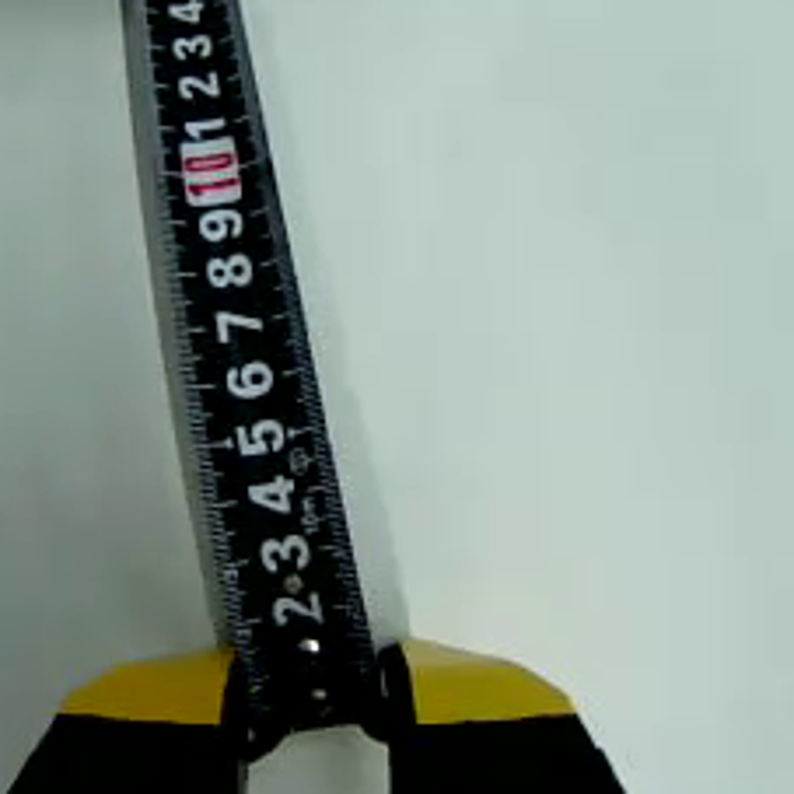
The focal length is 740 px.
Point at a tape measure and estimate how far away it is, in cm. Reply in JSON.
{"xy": [236, 330], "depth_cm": 12.7}
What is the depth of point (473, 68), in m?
0.155
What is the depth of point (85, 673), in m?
0.126
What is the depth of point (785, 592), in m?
0.122
